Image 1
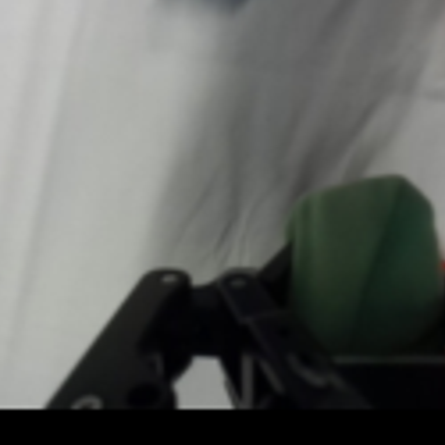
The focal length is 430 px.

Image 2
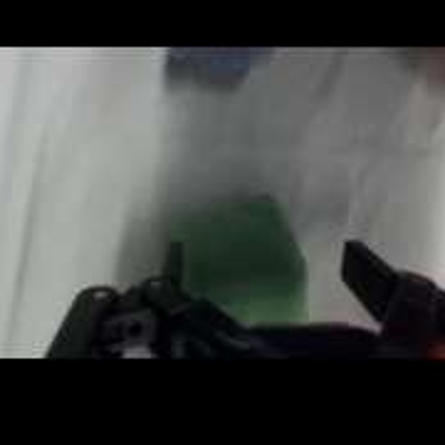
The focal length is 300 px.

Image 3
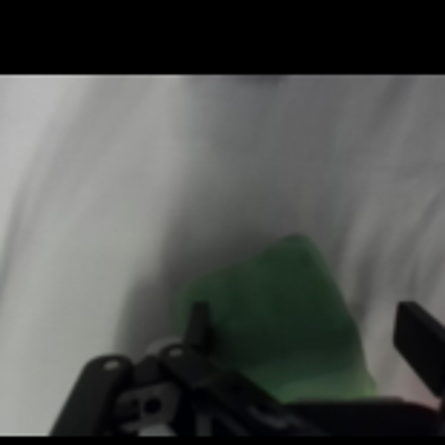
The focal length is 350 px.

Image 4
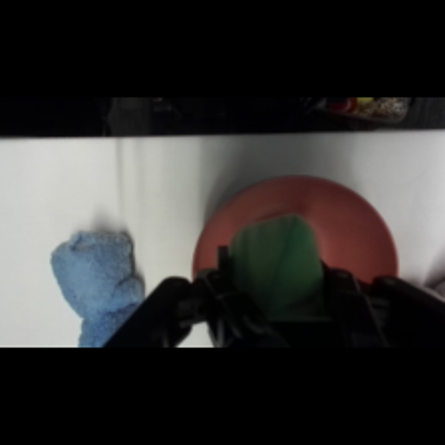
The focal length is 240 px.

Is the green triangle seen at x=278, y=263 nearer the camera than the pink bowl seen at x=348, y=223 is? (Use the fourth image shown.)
Yes

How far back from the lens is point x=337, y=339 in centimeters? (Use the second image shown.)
8.8 cm

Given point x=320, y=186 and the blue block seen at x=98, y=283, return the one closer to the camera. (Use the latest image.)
Point x=320, y=186

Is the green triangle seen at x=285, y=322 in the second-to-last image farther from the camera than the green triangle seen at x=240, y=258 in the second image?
No

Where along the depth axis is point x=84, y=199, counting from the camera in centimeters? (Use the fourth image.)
26.8 cm

